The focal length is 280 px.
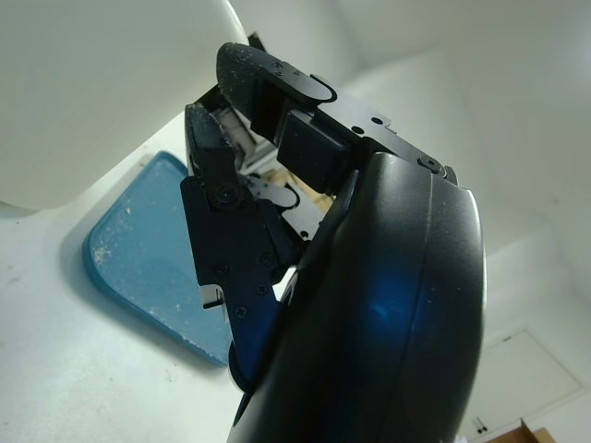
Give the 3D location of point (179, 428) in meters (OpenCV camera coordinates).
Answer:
(-0.070, 0.140, 0.182)

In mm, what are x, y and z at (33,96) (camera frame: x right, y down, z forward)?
(-117, -56, 125)

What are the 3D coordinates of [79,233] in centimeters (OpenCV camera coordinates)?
(-14.6, 1.2, 19.5)

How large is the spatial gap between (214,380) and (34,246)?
0.539 feet

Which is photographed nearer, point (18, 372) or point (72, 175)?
point (18, 372)

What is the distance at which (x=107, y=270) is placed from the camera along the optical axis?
0.192 meters

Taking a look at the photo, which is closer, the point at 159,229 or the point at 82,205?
the point at 82,205

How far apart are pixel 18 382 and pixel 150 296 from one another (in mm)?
95

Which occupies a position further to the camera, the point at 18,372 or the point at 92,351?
the point at 92,351

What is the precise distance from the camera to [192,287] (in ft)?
0.869

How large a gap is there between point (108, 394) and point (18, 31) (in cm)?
18.3

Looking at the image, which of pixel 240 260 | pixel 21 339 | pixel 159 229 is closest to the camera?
pixel 240 260

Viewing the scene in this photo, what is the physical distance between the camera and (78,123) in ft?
0.465

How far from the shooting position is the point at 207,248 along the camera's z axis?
3.16 inches

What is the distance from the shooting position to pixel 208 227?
0.082 metres

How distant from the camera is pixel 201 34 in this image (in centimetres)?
13.1

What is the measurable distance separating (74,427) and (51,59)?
0.174 metres

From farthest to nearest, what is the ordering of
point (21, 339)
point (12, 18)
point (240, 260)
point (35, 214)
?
point (35, 214) > point (21, 339) > point (12, 18) > point (240, 260)

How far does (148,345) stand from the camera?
19.4cm

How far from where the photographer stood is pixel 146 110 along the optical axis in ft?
0.489

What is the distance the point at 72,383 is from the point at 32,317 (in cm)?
4.0

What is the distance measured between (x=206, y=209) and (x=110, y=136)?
10.9cm

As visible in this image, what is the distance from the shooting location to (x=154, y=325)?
0.666 ft
